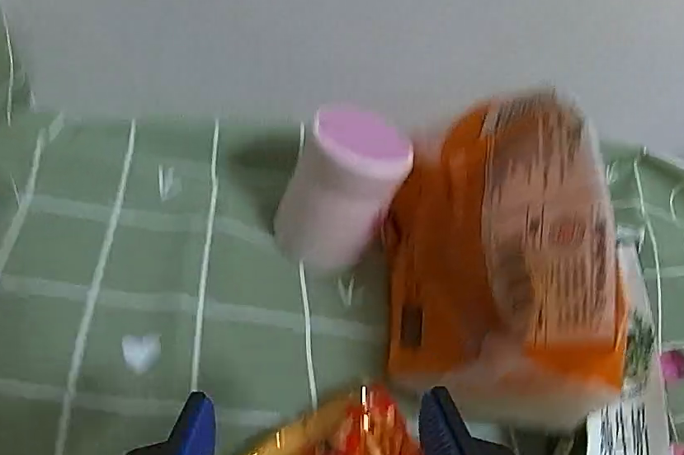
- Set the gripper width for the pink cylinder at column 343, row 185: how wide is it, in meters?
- 0.047 meters
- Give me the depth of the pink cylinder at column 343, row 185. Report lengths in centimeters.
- 21.7 centimeters
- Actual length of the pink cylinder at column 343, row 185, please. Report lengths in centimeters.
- 7.9 centimeters
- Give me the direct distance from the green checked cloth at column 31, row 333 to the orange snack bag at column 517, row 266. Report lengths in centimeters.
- 18.3 centimeters
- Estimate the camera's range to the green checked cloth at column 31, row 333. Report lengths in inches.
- 6.9 inches
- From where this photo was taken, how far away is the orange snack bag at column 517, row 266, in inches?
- 6.7 inches
